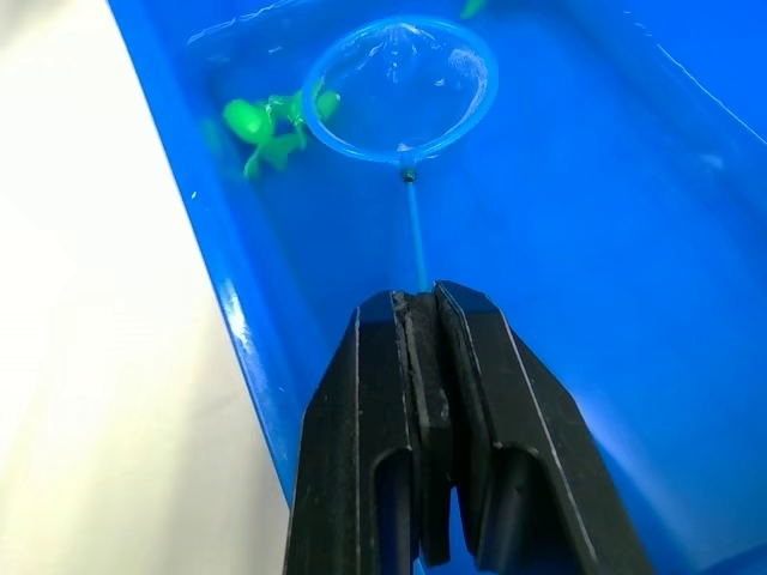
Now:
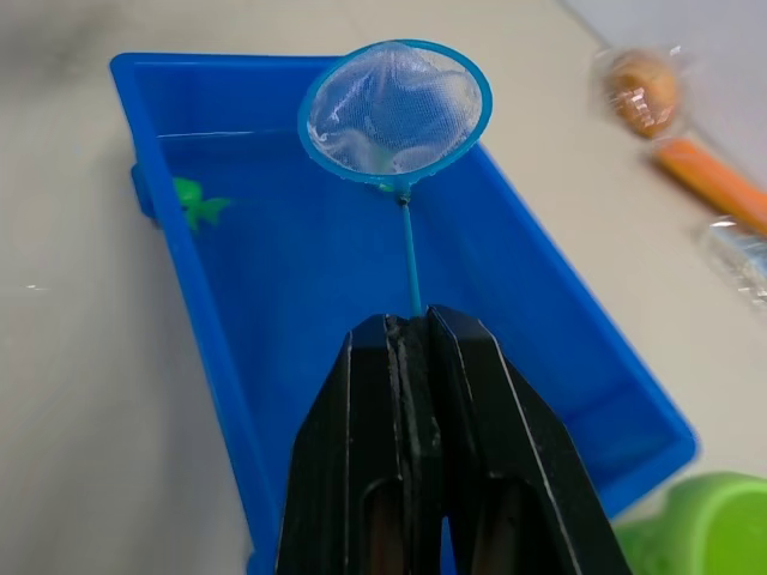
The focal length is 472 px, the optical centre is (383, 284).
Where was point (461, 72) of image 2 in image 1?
out of view
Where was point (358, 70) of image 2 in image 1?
out of view
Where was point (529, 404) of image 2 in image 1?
on the gripper
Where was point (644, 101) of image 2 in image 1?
out of view
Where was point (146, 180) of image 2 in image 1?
moved
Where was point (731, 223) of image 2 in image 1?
out of view
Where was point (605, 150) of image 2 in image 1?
out of view
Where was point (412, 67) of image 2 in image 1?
out of view
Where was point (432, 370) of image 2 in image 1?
on the gripper
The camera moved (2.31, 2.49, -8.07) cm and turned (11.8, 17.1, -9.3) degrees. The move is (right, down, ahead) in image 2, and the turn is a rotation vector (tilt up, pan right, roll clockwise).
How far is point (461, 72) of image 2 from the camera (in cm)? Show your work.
Same point in image 1: out of view, so can't triangulate
Depth by eye: about 17.8 cm
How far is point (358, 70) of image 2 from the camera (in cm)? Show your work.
Same point in image 1: out of view, so can't triangulate
Depth by eye: about 18.3 cm
